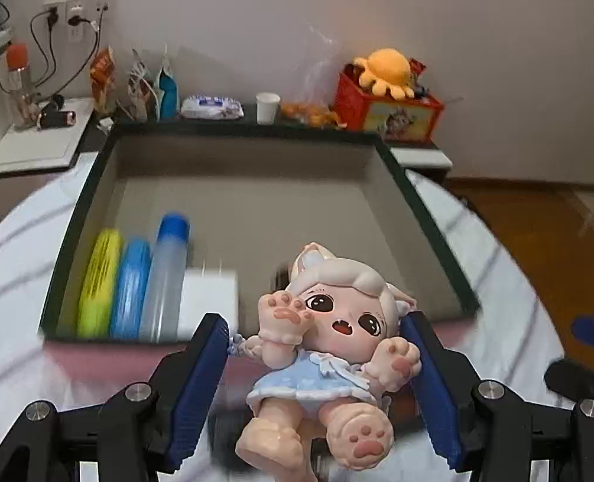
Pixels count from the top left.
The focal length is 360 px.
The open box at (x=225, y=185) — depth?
0.358 m
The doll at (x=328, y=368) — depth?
0.090 m
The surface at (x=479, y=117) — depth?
1.489 m
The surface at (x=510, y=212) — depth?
1.777 m
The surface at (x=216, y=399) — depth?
0.215 m
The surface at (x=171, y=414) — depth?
0.071 m
